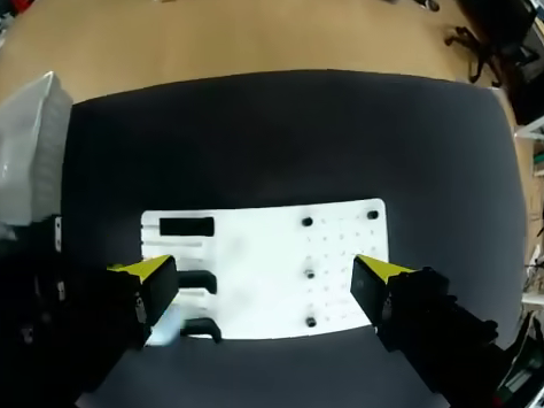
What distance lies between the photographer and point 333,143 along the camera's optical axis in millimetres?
289

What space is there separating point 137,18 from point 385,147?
1.86 meters

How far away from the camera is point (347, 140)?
29.0 cm

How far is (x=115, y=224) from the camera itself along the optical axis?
0.27 metres

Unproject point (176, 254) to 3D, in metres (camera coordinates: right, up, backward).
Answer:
(-0.111, -0.061, -0.266)

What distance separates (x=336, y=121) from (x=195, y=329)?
0.30 metres

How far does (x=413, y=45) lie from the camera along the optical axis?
3.672 feet

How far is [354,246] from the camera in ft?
0.89

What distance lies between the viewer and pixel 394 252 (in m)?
0.28

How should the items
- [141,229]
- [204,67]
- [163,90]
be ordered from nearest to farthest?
[141,229]
[163,90]
[204,67]

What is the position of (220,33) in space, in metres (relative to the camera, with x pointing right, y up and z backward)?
(-0.300, 0.961, -1.121)

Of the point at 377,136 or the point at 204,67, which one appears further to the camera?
the point at 204,67

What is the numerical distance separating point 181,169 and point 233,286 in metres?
0.15

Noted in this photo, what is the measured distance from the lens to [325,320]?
0.26 m

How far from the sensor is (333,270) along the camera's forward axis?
268mm

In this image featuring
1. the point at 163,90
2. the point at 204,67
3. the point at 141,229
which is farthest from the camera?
the point at 204,67

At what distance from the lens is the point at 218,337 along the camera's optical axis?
0.23 metres

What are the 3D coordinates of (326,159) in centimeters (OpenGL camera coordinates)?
(6.6, 5.4, -28.7)

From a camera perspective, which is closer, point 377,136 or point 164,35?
point 377,136

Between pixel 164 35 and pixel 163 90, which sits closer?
pixel 163 90

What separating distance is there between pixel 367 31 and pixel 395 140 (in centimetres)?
133.8

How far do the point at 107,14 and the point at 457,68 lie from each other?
272.0 centimetres

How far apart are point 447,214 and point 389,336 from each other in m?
0.30
